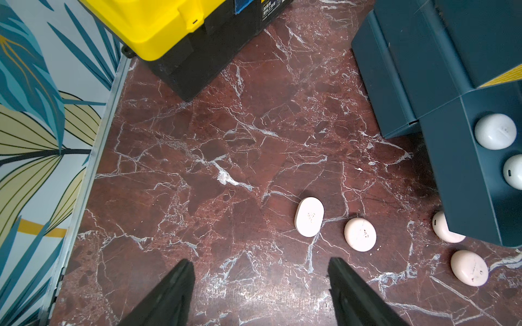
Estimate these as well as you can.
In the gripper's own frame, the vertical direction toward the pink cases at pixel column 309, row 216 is down.
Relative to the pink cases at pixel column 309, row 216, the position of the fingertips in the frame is lower.
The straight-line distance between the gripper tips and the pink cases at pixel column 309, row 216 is 8 in.
